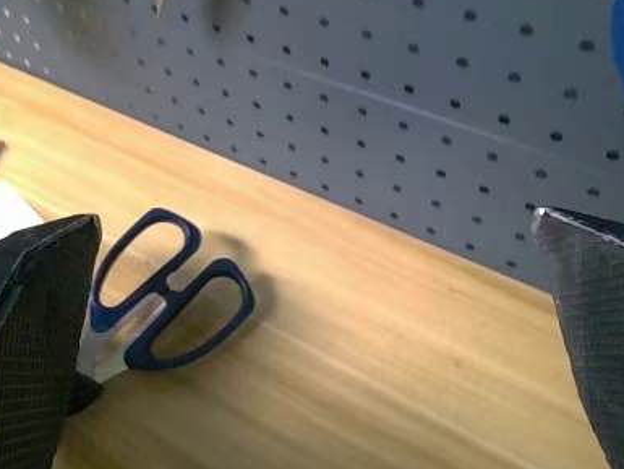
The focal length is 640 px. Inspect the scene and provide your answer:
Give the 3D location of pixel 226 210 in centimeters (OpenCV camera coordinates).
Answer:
(-5.6, -1.6, 41.2)

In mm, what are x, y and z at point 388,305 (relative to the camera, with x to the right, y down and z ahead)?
(42, 40, 370)

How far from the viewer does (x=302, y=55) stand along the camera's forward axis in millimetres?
373

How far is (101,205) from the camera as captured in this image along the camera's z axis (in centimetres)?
42.6

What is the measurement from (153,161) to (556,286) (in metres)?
0.38

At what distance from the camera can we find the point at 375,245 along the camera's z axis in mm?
392

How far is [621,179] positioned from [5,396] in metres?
0.32

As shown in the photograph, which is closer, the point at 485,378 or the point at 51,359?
the point at 51,359

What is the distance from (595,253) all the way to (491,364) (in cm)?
26.9

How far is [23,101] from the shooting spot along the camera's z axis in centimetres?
49.1

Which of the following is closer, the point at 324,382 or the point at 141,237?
the point at 324,382

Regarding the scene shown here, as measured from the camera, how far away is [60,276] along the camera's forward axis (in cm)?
8.4

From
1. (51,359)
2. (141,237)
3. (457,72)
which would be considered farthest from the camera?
(141,237)

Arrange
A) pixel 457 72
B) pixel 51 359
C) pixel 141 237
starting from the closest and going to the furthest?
pixel 51 359
pixel 457 72
pixel 141 237

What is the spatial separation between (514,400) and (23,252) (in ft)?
0.99

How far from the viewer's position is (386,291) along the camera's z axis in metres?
0.38

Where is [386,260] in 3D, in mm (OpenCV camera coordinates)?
(43, 15, 386)

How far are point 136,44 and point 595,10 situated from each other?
307 millimetres

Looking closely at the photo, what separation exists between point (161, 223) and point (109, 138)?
9.3 centimetres

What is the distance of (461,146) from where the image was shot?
1.202 feet

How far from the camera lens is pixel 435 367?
0.35 meters

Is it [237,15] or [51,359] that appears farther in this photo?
[237,15]

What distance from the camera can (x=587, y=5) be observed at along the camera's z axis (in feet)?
0.87
